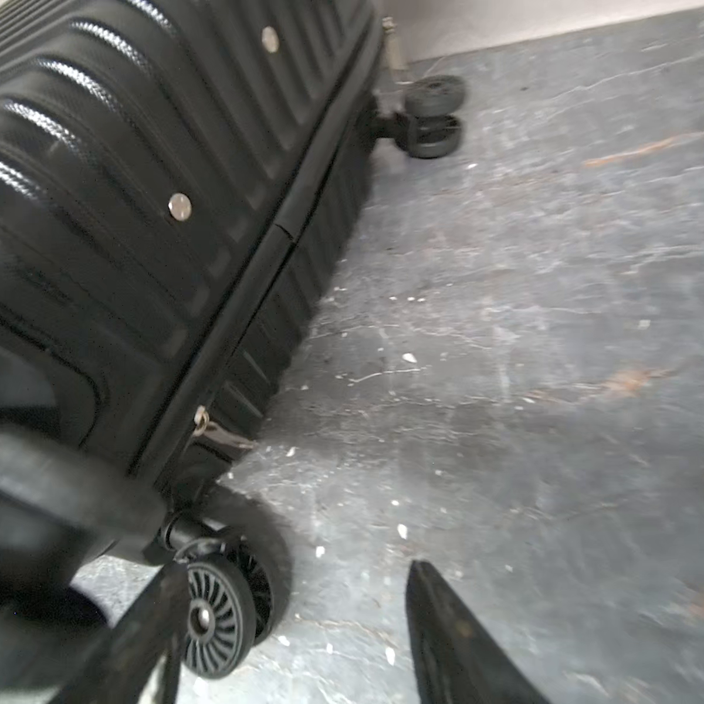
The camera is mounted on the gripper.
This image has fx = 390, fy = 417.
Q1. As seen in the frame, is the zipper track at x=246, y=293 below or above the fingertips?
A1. In the frame, the zipper track at x=246, y=293 is above the fingertips.

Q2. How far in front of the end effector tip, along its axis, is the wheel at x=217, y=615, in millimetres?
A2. That'd be 60 millimetres.

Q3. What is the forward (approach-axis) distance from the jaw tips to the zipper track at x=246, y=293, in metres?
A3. 0.14 metres ahead.

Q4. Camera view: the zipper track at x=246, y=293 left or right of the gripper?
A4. Left.

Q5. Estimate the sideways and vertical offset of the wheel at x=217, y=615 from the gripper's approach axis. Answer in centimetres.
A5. The gripper should go 5 centimetres left and 11 centimetres down.

